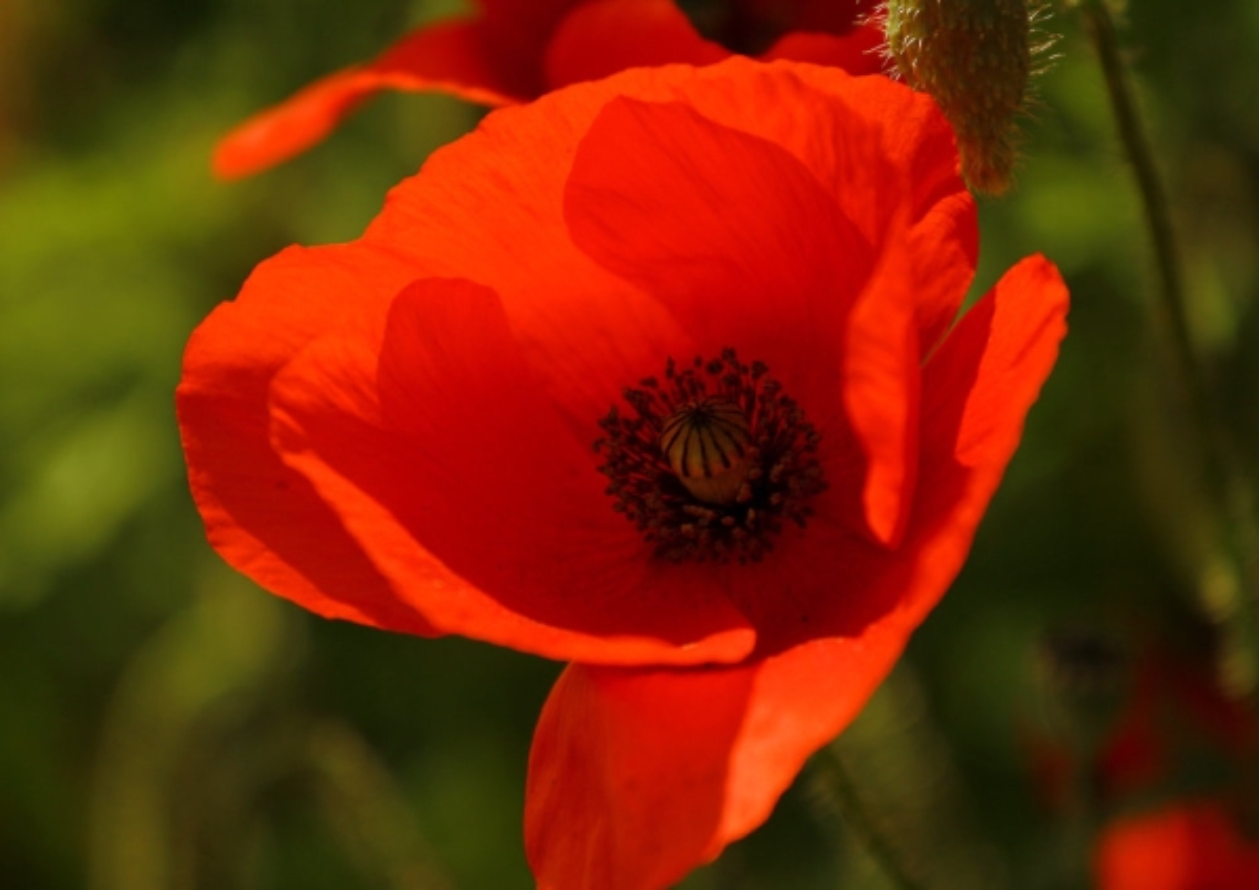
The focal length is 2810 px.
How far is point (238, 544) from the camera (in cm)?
19.7
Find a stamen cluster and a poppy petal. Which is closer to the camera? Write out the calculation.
Stamen cluster: at (760, 456), depth ≈ 22.2 cm
Poppy petal: at (777, 710), depth ≈ 17.8 cm
Depths: 17.8 < 22.2
Closer: poppy petal
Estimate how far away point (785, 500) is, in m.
0.22
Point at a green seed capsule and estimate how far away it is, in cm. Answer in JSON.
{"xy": [708, 448], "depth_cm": 21.6}
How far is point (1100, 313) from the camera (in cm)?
27.8
